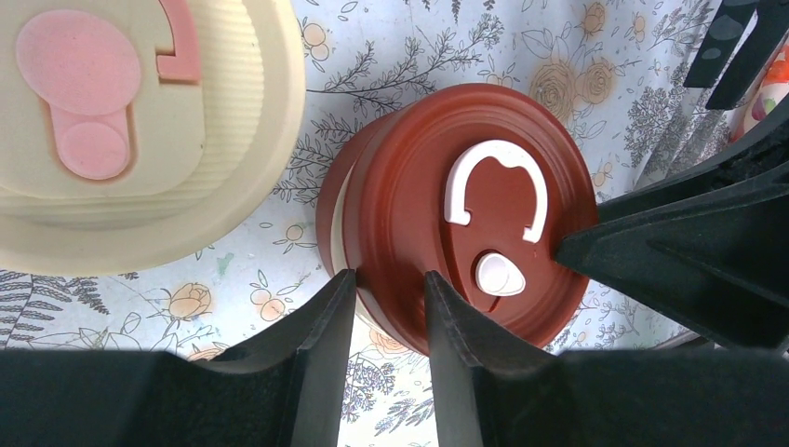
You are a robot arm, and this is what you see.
Is the cream-lidded bowl at pixel x=152, y=86 left or right of the robot hand?
=> left
Approach-axis distance from fingertips to the cream-lidded bowl at pixel x=152, y=86, please. (in millimeters) No need to be exact. Leave out the unit.
=> 18
